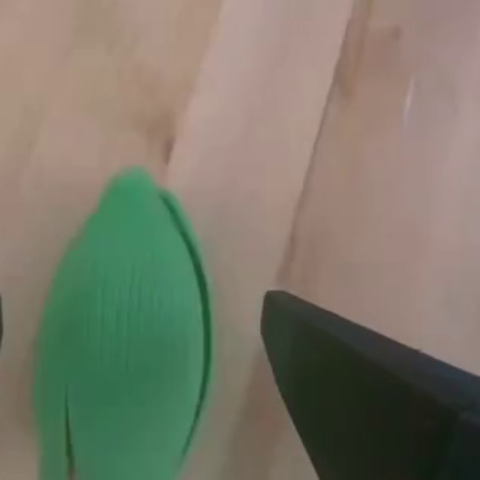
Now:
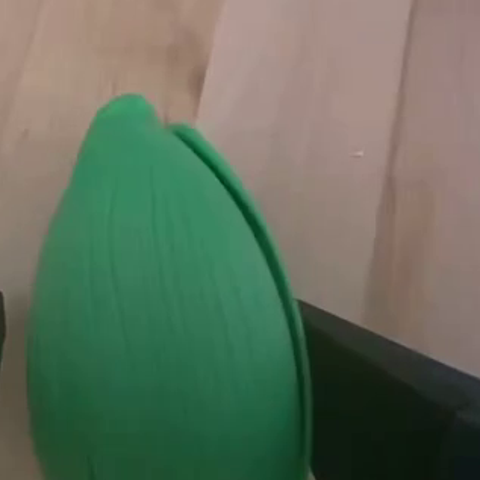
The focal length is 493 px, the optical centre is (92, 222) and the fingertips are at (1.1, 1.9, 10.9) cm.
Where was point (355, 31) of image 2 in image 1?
[283, 122]
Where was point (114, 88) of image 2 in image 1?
[109, 146]
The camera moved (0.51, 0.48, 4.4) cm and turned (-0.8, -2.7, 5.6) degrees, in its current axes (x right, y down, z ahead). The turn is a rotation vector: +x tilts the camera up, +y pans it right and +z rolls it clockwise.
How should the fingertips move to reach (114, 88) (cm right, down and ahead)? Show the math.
Same point in image 1: (109, 146)
Lens distortion: small
Without the rotation = (109, 146) rotated by (0.8, 2.7, -5.6) degrees = (124, 136)
Disparity in y = 136 − 88 = 48 px
Pixels from centre = 136 − 222 = -86 px
Depth = (focal length × move down − pixels from centre × move ahead) ÷ disparity = (493 × 0.48 − (-86) × 4.4) ÷ 48 = (236.64 − (-378.4)) ÷ 48 = 615.04 ÷ 48 = 12.8 cm
Right of the camera = (x − centre x) × depth ÷ focal length = (114 − 92) × 12.8 ÷ 493 = 0.6 cm
Down from the camera = (y − centre y) × depth ÷ focal length = (88 − 222) × 12.8 ÷ 493 = -3.5 cm
From the fingertips = (right, down, depth) − fingertips = (0.6, -3.5, 12.8) − (1.1, 1.9, 10.9) = (-0.5, -5.4, 1.9) cm
If I closed now, would that point be between the fingertips? no
